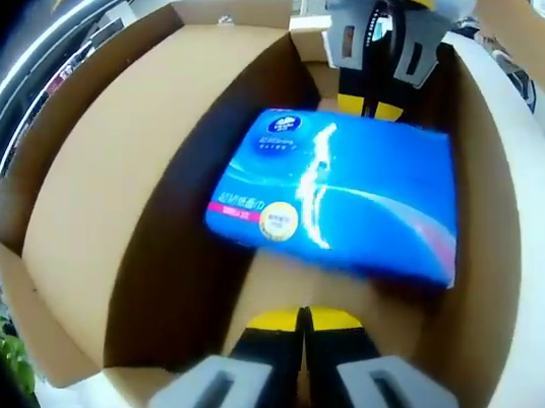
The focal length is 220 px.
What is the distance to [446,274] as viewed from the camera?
65mm

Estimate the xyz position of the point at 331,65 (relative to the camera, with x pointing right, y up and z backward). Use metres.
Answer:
(0.039, 0.101, -0.127)

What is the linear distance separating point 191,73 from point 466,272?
0.212 metres

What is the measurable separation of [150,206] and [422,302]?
0.169 m

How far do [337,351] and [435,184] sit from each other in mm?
89

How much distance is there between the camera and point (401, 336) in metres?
0.098

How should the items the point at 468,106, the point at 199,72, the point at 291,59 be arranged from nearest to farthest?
the point at 468,106 < the point at 199,72 < the point at 291,59

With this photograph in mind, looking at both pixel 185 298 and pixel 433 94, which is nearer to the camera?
pixel 185 298

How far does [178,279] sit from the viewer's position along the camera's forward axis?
11.2 cm

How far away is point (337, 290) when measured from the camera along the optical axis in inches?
5.05

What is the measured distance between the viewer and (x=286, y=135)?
124 mm

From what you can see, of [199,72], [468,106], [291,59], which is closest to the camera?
[468,106]

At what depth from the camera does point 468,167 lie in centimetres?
8.3

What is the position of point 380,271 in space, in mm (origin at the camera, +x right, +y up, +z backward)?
(45, -29, -79)

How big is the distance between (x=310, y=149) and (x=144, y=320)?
0.132 meters

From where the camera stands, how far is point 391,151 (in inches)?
3.90

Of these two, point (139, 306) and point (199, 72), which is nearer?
point (139, 306)

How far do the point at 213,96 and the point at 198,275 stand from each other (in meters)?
0.111

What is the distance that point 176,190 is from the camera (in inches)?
4.13

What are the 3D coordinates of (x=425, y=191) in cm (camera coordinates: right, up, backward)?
(7.2, 0.7, -8.3)

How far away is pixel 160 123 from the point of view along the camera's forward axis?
11.1 centimetres

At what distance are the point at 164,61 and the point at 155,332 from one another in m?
0.207

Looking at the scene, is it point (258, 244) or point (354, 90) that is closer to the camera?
point (258, 244)
